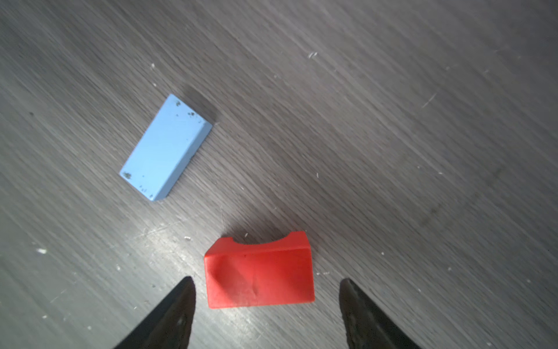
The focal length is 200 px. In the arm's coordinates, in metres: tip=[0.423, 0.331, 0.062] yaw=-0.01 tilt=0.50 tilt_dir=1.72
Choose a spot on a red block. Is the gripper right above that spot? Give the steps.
Red block: pixel (264, 274)
Spot straight below the gripper: (268, 279)
Offset right in the image ≈ -0.002 m
Offset up in the image ≈ 0.002 m
Image right, in the arm's axes = (cos(yaw), sin(yaw)) = (cos(-0.01), sin(-0.01)) = (1.000, -0.010)
Image up, in the arm's axes = (-sin(yaw), cos(yaw)) = (0.010, 1.000)
Move = offset right × image right + offset up × image up = -0.002 × (1.000, -0.010) + 0.002 × (0.010, 1.000) = (-0.002, 0.002) m
New position = tip + move = (0.423, 0.331) + (-0.002, 0.002) = (0.421, 0.333) m
Distance to move = √((-0.002)² + 0.002²) = 0.003 m
Lined up (within 0.02 m)? 0.003 < 0.02, so yes
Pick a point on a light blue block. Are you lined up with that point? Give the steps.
Light blue block: pixel (175, 135)
Spot straight below the gripper: (268, 279)
Offset right in the image ≈ -0.059 m
Offset up in the image ≈ 0.074 m
Image right, in the arm's axes = (cos(yaw), sin(yaw)) = (cos(-0.01), sin(-0.01)) = (1.000, -0.010)
Image up, in the arm's axes = (-sin(yaw), cos(yaw)) = (0.010, 1.000)
Move = offset right × image right + offset up × image up = -0.059 × (1.000, -0.010) + 0.074 × (0.010, 1.000) = (-0.058, 0.075) m
New position = tip + move = (0.423, 0.331) + (-0.058, 0.075) = (0.365, 0.406) m
Distance to move = √((-0.058)² + 0.075²) = 0.095 m
Lined up (within 0.02 m)? 0.095 ≥ 0.02, so no
